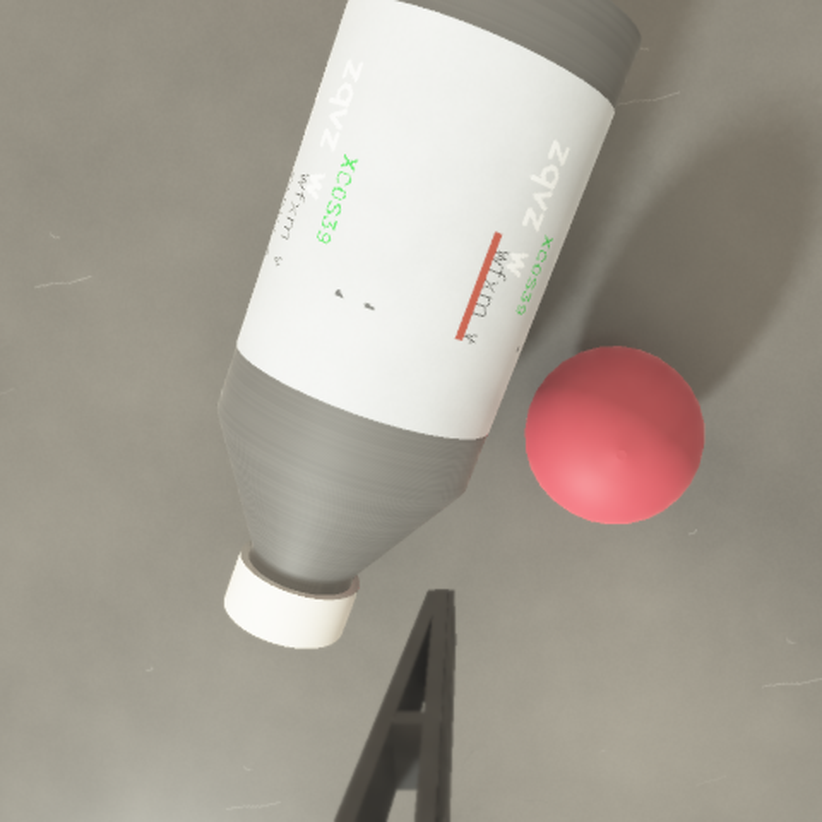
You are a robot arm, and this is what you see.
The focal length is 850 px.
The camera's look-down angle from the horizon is 77°.
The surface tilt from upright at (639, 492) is 61°.
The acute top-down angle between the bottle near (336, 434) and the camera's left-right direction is 70°.
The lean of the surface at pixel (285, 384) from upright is 68°.
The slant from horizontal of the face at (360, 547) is 49°.
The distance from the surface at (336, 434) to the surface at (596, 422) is 6 centimetres.
